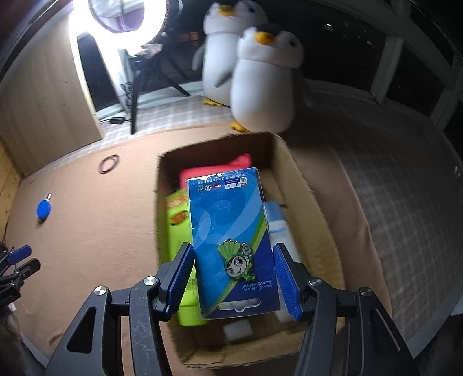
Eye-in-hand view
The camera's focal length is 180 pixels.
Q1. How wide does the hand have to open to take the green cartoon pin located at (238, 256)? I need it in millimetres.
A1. 20 mm.

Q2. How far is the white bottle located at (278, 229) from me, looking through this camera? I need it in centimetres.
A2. 19.7 cm.

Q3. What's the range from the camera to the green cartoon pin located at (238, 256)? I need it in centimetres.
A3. 11.3 cm.

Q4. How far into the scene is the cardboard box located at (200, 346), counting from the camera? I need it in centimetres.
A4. 15.6 cm.

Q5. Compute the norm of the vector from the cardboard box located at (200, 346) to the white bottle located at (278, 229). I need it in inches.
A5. 6.7 in.

